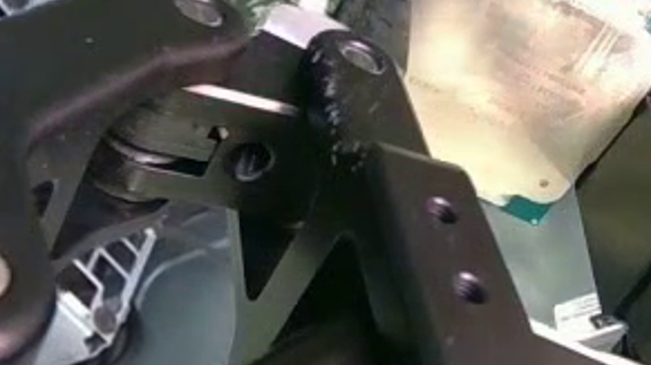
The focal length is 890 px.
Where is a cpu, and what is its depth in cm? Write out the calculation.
Position in the image: (535, 70)
Edges: (411, 2), (626, 122)
Size in pixels = √((626 - 411)² + (122 - 2)²) = 246 px
Real size ≈ 4.1 cm
Depth = focal length · real size / size in pixels = 890 · 4.1 / 246 = 14.8 cm
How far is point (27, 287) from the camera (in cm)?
6.3
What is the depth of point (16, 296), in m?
0.06
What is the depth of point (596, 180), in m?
0.15
